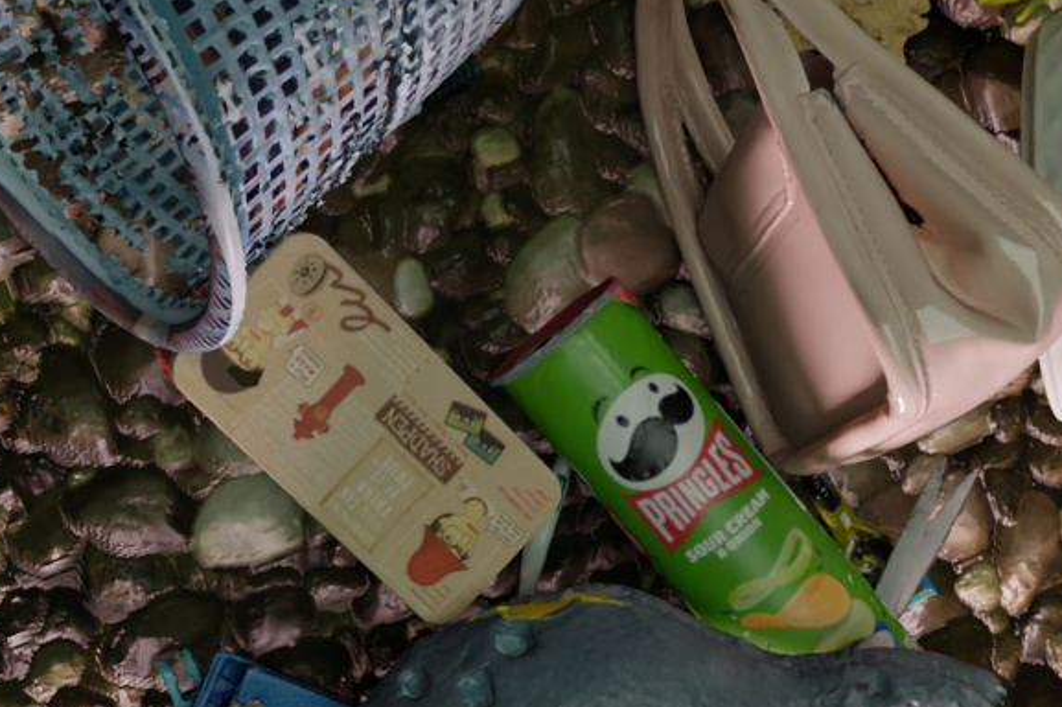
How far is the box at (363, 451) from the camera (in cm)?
72.6
